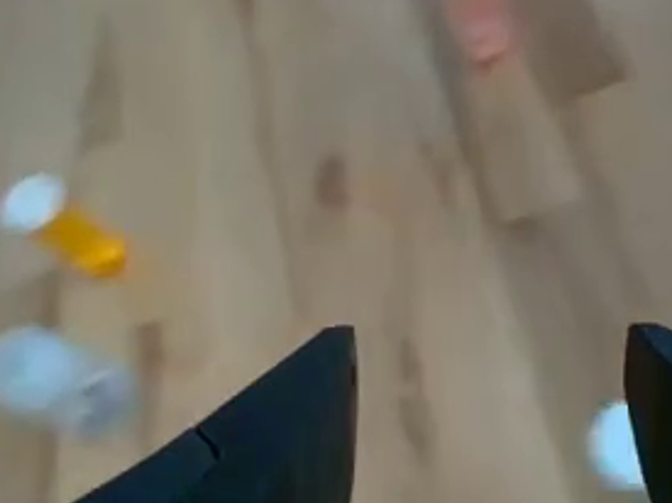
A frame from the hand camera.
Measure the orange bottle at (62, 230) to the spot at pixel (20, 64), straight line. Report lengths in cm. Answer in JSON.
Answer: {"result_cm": 21.1}
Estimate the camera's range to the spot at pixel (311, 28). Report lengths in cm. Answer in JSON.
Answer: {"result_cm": 44.6}
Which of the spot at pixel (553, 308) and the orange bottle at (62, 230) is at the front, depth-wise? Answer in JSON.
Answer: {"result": "spot at pixel (553, 308)"}
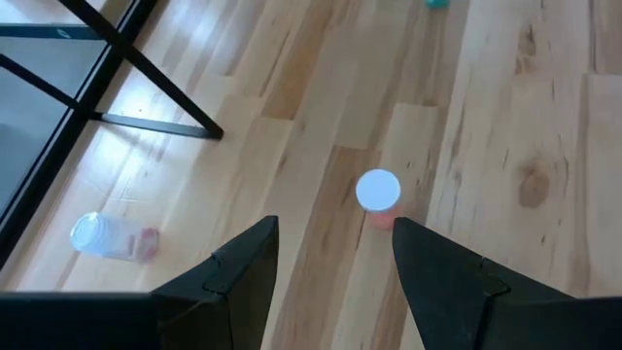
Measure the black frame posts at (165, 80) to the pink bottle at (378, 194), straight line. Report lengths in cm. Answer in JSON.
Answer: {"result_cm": 18.2}
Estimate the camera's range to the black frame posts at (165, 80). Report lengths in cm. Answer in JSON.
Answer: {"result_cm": 24.0}
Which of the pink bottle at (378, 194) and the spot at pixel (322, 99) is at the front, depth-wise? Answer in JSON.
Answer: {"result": "pink bottle at (378, 194)"}
